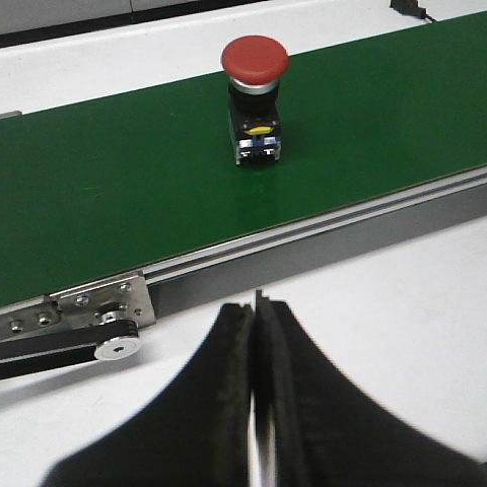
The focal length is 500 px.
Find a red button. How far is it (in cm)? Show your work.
Pixel: (256, 60)
Edges: (221, 60), (288, 60)
Apparent size = 288 - 221 = 67 px
Real size ≈ 3.7 cm
Distance from the camera = focal length × real size / apparent size = 500 × 3.7 / 67 = 27.6 cm
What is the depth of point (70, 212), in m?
0.309
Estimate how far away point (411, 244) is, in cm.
38.1
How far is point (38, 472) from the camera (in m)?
0.289
